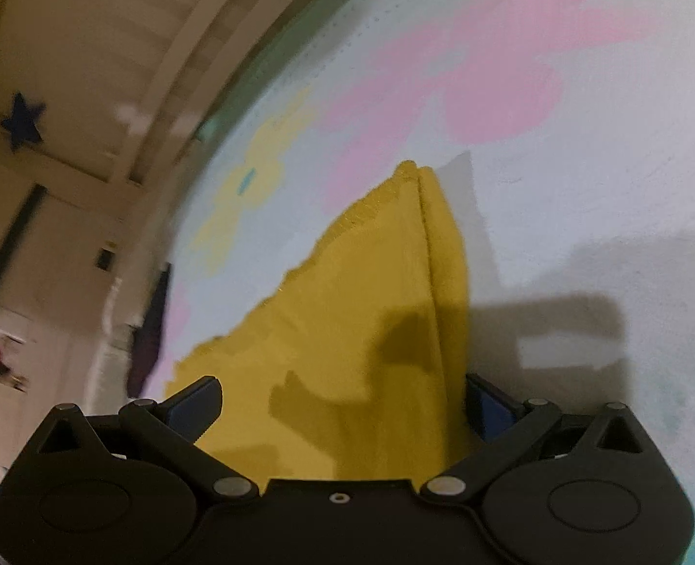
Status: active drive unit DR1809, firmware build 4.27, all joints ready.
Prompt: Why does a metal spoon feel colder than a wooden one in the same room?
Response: Metal conducts heat away from your hand faster than wood does, so it feels colder.

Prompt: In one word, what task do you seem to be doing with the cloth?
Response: Folding

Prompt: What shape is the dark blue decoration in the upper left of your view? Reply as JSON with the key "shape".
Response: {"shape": "star"}

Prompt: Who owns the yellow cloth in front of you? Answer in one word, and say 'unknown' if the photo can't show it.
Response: Unknown

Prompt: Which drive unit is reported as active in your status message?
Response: The active drive unit is DR1809.

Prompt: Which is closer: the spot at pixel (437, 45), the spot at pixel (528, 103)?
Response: The spot at pixel (528, 103).

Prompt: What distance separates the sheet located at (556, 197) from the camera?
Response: Roughly 13.5 cm.

